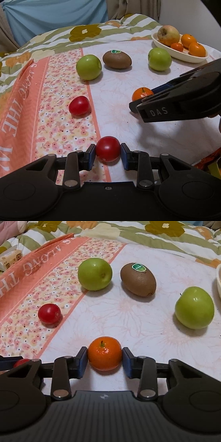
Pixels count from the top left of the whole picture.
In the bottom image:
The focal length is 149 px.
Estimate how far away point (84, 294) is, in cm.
24.0
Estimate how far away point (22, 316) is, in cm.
22.4
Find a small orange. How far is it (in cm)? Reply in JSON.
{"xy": [104, 355], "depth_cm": 12.8}
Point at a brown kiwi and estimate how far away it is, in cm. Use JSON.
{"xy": [138, 279], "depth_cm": 20.3}
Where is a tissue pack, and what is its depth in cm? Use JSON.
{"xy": [9, 259], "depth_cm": 63.9}
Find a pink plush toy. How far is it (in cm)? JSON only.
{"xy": [2, 233], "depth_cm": 70.4}
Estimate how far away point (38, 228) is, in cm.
82.0
